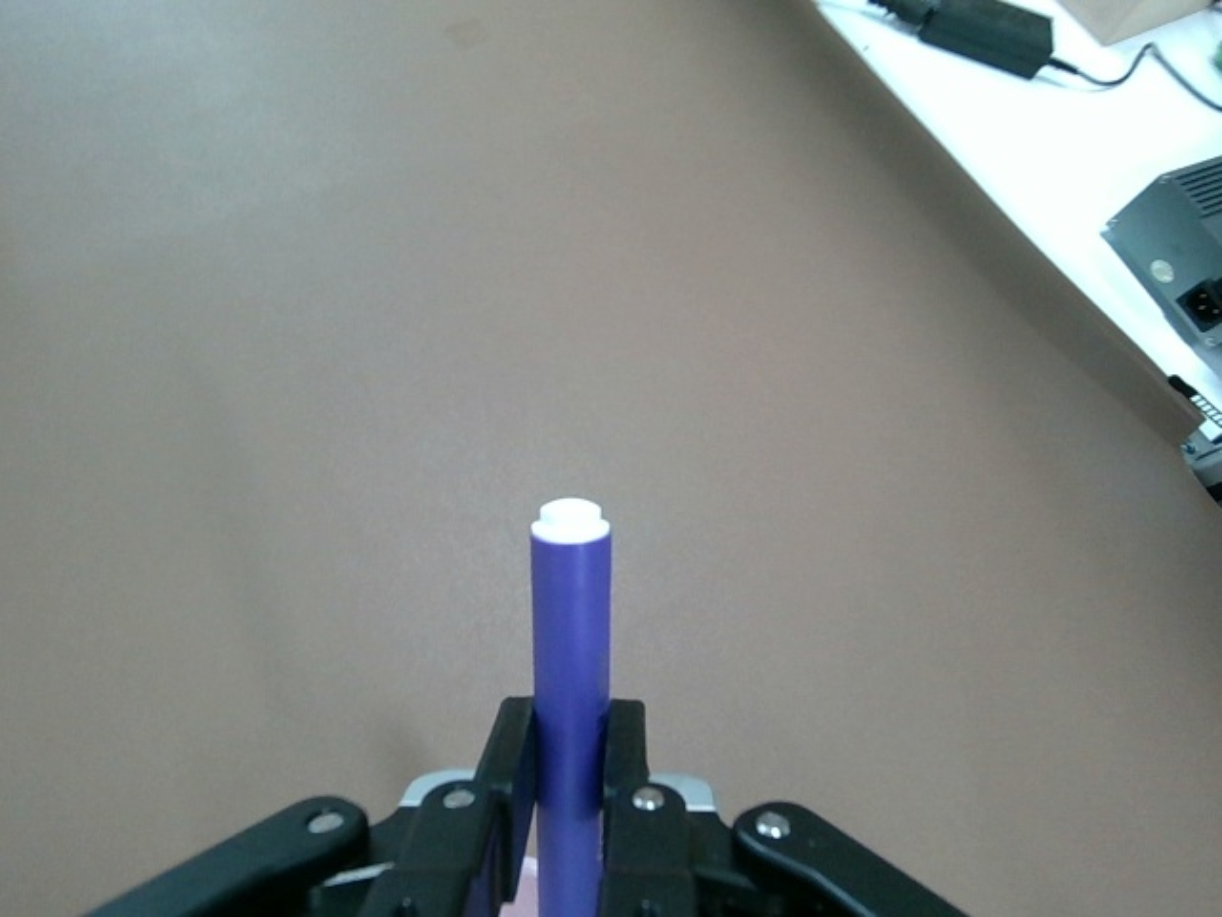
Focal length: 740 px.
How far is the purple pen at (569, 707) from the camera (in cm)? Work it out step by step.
True size: about 1.5 cm
Opposite edges: (535, 707), (608, 707)
Size in pixels = 608 - 535 = 73 px
Depth = focal length * true size / size in pixels = 740 * 1.5 / 73 = 15.2 cm
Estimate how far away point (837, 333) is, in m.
0.452
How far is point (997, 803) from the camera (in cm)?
35.2
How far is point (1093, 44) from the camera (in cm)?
64.9
